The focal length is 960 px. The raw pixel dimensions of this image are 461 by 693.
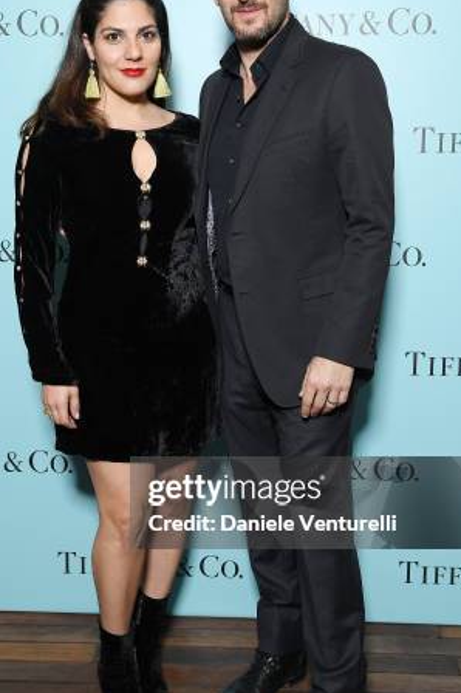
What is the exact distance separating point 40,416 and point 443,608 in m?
1.25

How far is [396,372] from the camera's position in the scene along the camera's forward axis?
2.59 metres

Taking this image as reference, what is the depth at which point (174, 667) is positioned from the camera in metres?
2.46

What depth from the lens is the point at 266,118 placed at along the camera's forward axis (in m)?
1.87

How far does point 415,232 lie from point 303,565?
978 millimetres

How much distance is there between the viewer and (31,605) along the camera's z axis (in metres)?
2.78

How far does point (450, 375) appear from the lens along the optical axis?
258cm

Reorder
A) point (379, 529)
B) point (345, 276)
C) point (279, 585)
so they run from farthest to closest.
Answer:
point (379, 529) > point (279, 585) > point (345, 276)

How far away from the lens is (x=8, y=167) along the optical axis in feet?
8.25

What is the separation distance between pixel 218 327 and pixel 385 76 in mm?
829

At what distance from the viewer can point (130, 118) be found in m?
2.06

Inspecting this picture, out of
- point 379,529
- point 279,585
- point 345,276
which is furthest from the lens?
point 379,529

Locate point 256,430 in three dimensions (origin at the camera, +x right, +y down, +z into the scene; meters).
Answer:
(0.06, 0.19, 2.13)

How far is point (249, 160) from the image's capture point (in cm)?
187

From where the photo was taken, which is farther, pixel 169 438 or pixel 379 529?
pixel 379 529

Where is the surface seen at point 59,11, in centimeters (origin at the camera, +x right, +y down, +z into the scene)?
(-44, -85, 243)

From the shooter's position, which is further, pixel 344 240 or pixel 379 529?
pixel 379 529

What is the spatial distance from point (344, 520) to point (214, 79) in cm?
100

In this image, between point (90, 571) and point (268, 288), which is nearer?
point (268, 288)

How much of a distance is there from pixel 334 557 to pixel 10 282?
119cm

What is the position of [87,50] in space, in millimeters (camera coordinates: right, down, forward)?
(-304, -630, 2028)

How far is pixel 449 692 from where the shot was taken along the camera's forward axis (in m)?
2.36

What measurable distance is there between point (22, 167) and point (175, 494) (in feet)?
2.63
